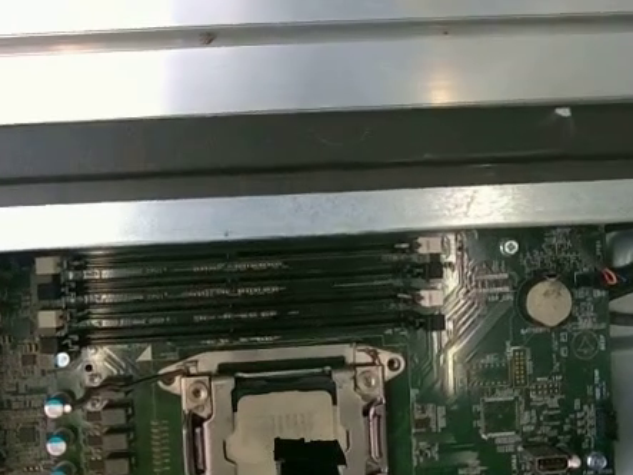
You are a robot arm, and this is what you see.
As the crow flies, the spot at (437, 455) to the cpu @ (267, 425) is 76 mm.
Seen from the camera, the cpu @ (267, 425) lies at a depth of 228 mm.
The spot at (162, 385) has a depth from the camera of 230 mm.
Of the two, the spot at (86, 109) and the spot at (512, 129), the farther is the spot at (86, 109).
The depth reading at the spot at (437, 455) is 246 mm.
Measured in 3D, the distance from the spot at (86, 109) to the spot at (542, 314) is 220 mm.
